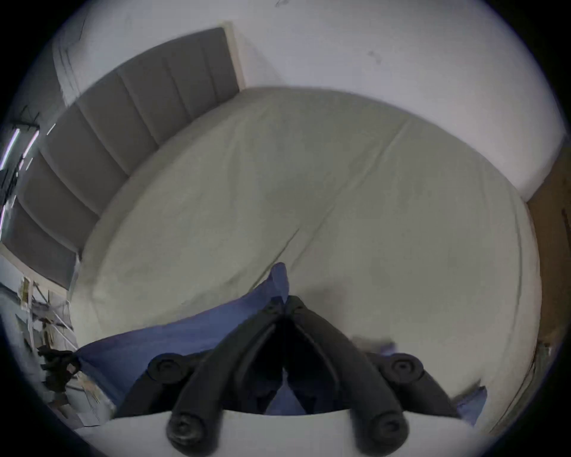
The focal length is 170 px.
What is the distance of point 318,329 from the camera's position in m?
0.07

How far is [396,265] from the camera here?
17.8 cm

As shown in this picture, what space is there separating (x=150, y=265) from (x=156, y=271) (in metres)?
0.02

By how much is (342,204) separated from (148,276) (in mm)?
322

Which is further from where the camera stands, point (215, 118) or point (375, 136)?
point (215, 118)

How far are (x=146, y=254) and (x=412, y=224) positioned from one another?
430 millimetres

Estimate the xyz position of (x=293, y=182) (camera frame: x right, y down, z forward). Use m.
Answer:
(0.012, -0.073, 0.257)

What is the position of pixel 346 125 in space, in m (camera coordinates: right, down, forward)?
(0.143, -0.242, 0.331)

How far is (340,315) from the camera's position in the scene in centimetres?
16.3

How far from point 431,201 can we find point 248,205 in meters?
0.30

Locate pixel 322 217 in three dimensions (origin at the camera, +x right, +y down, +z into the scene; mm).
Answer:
(50, -15, 221)

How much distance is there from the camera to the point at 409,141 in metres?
0.29

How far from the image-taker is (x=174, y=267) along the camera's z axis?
21.1 centimetres

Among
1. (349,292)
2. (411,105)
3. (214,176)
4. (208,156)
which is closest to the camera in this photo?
(349,292)

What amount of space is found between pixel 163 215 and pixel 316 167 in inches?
11.50

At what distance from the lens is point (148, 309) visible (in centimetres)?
18.2

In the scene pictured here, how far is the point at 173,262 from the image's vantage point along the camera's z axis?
21.5 cm

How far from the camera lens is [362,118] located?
1.138 feet

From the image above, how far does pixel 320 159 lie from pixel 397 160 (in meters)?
0.16

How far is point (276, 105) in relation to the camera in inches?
16.80

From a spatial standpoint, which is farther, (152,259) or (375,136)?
(375,136)

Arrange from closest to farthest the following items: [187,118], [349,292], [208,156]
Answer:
1. [349,292]
2. [208,156]
3. [187,118]

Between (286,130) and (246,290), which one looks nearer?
(246,290)
